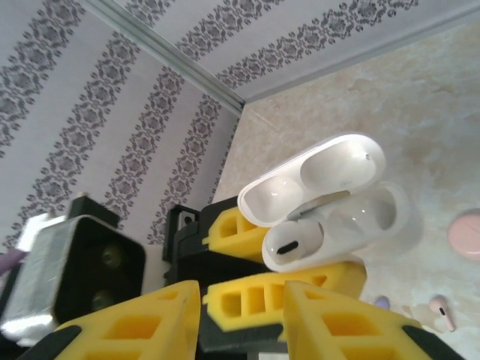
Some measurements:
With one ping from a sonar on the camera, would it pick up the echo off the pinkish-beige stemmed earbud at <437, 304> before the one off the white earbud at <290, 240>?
no
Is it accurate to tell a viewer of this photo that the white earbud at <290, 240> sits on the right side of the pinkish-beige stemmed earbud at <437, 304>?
no
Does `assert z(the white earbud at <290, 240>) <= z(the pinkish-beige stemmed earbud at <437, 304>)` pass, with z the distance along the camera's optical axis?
yes
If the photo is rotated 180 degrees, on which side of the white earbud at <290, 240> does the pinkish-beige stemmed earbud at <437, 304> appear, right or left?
left
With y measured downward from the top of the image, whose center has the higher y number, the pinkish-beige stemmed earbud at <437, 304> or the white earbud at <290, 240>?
the pinkish-beige stemmed earbud
